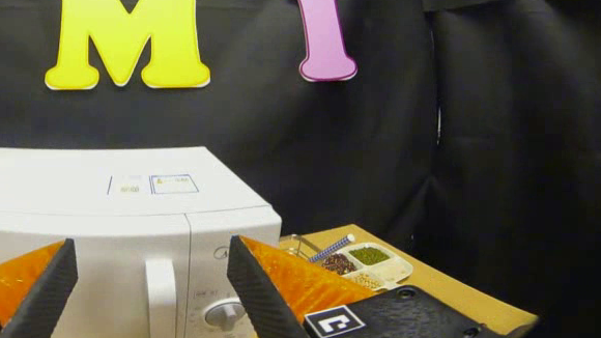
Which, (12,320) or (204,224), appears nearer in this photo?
(12,320)

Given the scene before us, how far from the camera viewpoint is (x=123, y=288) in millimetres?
208

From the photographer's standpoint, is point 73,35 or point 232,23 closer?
point 73,35

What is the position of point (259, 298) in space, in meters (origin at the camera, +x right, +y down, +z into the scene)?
(-0.010, 0.054, 0.115)

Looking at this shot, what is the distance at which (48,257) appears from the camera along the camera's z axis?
0.105m

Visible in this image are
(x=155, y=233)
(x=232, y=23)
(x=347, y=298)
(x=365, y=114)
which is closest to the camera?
(x=347, y=298)

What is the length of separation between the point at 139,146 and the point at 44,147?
0.624 feet

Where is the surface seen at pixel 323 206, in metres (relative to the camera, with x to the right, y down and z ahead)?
(0.061, 0.104, 0.810)

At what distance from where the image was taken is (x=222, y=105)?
0.636m

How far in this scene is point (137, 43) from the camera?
20.80 inches

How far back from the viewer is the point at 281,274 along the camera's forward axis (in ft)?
0.414

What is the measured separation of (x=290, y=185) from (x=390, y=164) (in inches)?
11.74

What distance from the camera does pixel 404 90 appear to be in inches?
33.46

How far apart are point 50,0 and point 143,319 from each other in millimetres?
637

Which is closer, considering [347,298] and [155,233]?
[347,298]

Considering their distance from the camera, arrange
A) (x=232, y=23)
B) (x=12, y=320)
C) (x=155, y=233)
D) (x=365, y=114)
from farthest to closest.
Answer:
(x=365, y=114) → (x=232, y=23) → (x=155, y=233) → (x=12, y=320)

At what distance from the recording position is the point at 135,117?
561 mm

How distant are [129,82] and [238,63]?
22.8 cm

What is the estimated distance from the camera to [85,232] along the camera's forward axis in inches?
7.15

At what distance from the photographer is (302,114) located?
0.723m

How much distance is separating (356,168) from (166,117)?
47.7 centimetres

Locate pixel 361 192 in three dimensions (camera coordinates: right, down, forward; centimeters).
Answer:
(16.0, 7.1, 85.2)
